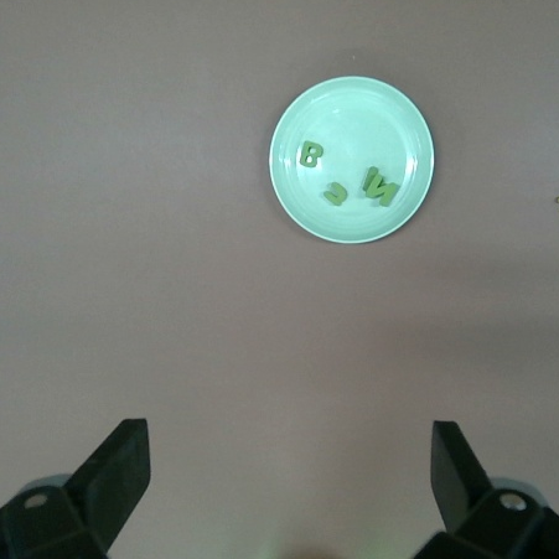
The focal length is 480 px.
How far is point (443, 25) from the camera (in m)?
0.578
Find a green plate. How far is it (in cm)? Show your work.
Position in the image: (350, 125)
Opposite edges: (352, 77), (352, 242)
Apparent span = 242 − 77 = 165 px
Physical span ≈ 19.7 cm
Distance from the camera = focal length × physical span ÷ apparent span = 480 × 19.7 ÷ 165 = 57.3 cm
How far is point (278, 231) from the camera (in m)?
0.625
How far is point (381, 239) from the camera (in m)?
0.620
